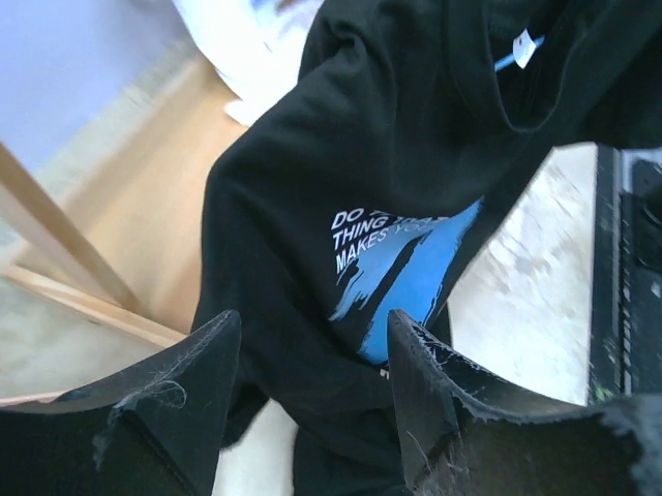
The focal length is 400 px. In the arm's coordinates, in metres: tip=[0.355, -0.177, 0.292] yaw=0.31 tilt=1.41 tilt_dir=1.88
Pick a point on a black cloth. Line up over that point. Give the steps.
Black cloth: pixel (357, 198)
Where the gripper would land: (311, 400)
Error right in the image: about 0.020 m
Error up in the image: about 0.076 m
Image right, in the arm's axes = (cos(yaw), sin(yaw)) = (cos(0.31), sin(0.31)) = (0.952, 0.305)
Image up, in the arm's axes = (-sin(yaw), cos(yaw)) = (-0.305, 0.952)
Move = error right * image right + error up * image up = 0.020 * (0.952, 0.305) + 0.076 * (-0.305, 0.952) = (-0.004, 0.078) m
Target = tip + move = (0.355, -0.177) + (-0.004, 0.078) = (0.351, -0.099) m
Length of the move = sqrt((-0.004)^2 + 0.078^2) = 0.078 m
Already lined up (within 0.02 m)? 0.078 >= 0.02, so no
